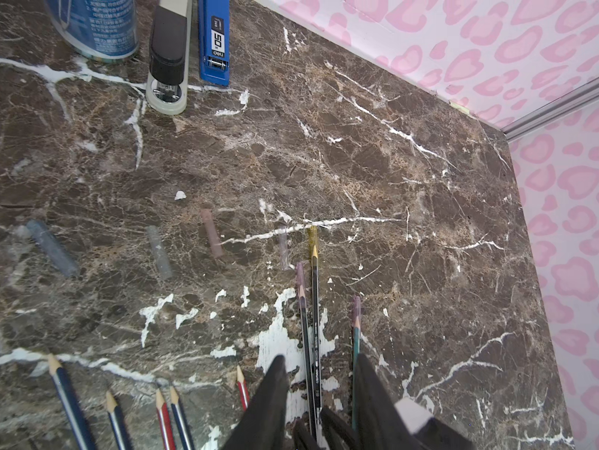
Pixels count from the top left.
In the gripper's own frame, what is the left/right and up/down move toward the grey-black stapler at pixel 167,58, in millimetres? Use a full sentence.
It's 132 millimetres to the left and 110 millimetres up in the gripper's frame.
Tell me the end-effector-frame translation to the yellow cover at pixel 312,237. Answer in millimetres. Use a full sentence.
Shift 9 millimetres to the left, 69 millimetres down and 212 millimetres forward.
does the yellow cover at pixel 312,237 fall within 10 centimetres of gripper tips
No
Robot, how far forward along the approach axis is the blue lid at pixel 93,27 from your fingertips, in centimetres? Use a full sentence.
The approach depth from the fingertips to the blue lid at pixel 93,27 is about 20.0 centimetres.
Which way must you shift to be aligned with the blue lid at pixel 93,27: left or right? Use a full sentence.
Relative to the gripper, the blue lid at pixel 93,27 is on the left.
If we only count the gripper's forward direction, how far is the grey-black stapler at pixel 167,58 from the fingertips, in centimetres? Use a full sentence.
The forward distance from the fingertips along the tool axis to the grey-black stapler at pixel 167,58 is 19.5 centimetres.
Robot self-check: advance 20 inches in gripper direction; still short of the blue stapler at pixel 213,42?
No
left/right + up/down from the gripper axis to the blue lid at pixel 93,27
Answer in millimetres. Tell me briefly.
You'd move 193 millimetres to the left and 132 millimetres up.
